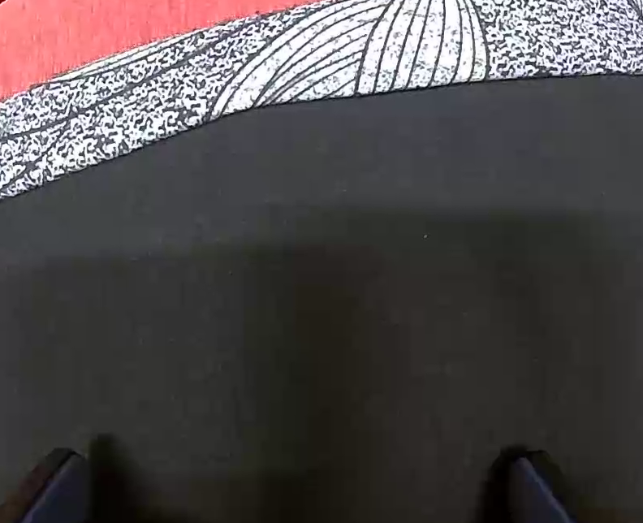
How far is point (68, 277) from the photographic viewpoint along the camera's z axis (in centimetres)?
12.6

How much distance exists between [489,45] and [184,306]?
0.119m

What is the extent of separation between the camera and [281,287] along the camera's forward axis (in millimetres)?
123

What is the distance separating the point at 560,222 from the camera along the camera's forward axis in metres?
0.126

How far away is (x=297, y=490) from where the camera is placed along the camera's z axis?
111mm

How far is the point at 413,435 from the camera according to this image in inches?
4.48

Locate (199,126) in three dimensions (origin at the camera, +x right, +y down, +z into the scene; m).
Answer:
(-0.035, -0.040, 0.138)

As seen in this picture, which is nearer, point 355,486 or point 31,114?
point 355,486

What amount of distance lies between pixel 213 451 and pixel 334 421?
3.1 cm

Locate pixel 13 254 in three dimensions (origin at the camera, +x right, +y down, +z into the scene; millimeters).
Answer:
(-92, -4, 130)

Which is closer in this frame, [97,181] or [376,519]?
[376,519]

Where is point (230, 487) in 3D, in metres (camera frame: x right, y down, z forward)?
(-0.022, 0.055, 0.111)

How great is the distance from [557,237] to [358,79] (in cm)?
7.1

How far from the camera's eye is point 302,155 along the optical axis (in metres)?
0.133

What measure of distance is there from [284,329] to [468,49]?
10.1cm

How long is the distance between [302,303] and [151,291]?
0.039 metres

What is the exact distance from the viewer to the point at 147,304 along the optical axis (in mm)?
123

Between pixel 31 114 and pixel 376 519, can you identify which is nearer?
pixel 376 519

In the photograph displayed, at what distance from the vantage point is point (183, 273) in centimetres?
12.4

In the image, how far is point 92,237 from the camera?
0.129 meters

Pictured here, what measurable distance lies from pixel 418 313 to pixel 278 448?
47mm
